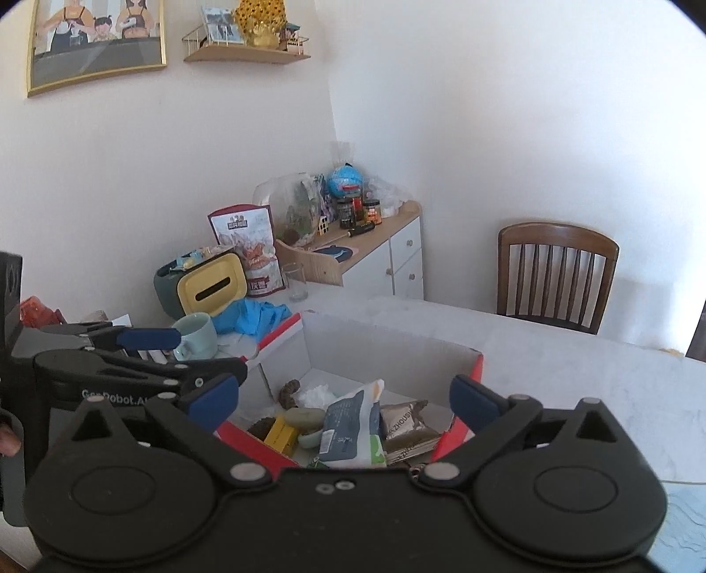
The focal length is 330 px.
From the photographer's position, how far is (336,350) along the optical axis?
0.492 m

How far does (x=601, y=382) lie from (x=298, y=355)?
48.9 centimetres

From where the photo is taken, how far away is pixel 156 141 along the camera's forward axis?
2.181ft

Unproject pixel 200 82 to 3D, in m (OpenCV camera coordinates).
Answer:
(-0.415, -0.623, 0.713)

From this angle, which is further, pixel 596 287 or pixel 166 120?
pixel 596 287

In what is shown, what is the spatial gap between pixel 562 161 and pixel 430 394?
3.181ft

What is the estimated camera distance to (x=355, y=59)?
1.048 meters

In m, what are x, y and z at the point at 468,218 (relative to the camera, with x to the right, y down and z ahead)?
(0.463, -0.313, 1.163)

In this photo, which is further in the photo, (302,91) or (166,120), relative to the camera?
(302,91)

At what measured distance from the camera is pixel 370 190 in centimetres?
122.2

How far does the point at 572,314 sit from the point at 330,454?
1122 mm

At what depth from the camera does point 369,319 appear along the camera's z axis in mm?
658

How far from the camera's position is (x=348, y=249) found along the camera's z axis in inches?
37.07

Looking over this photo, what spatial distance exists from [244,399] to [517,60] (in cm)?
123.2

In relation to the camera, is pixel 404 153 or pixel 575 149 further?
pixel 404 153

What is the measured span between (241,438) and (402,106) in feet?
3.967

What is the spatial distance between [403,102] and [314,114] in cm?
35.0

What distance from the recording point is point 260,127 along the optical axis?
36.96 inches

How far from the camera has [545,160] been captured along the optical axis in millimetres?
898

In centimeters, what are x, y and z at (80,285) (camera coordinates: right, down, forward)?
(-61.4, -3.7, 57.6)

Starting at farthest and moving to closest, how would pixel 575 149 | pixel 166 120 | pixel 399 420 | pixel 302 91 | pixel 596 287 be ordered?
pixel 302 91
pixel 596 287
pixel 575 149
pixel 166 120
pixel 399 420

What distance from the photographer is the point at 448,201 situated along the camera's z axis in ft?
3.846

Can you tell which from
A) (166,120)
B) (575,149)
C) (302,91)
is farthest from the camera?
(302,91)
